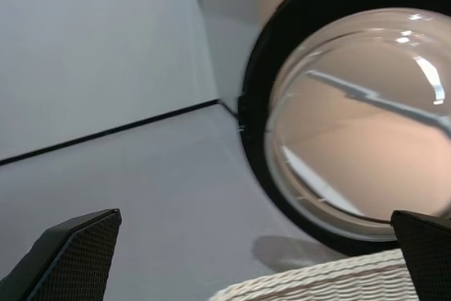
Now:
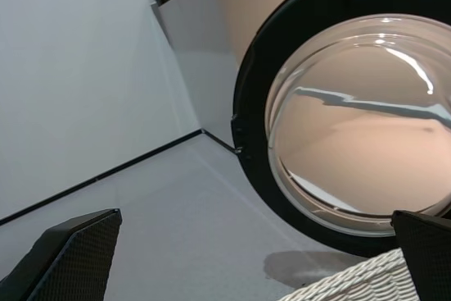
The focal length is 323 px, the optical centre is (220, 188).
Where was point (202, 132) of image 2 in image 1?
[218, 103]
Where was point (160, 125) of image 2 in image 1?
[178, 89]
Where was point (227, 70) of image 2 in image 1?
[252, 44]
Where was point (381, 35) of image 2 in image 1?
[406, 33]
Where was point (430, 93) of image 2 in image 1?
[439, 102]
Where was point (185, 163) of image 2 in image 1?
[196, 132]
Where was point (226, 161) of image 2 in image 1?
[236, 136]
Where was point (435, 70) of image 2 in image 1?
[450, 79]
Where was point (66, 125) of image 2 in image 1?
[84, 74]
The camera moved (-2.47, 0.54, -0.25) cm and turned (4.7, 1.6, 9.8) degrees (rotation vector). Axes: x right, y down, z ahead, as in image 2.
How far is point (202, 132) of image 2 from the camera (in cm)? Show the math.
Match in image 1: (218, 103)
Lens distortion: small
Corrected for the turn = (218, 103) rotated by (-4.7, -1.6, -9.8) degrees = (197, 133)
Shift in x = 197 - 202 = -5 px, too small to triangulate
Depth ≈ 188.3 cm
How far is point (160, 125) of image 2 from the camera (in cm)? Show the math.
Match in image 1: (178, 89)
Lens distortion: small
Corrected for the turn = (178, 89) rotated by (-4.7, -1.6, -9.8) degrees = (156, 126)
Shift in x = 156 - 160 = -4 px, too small to triangulate
Depth ≈ 179.9 cm
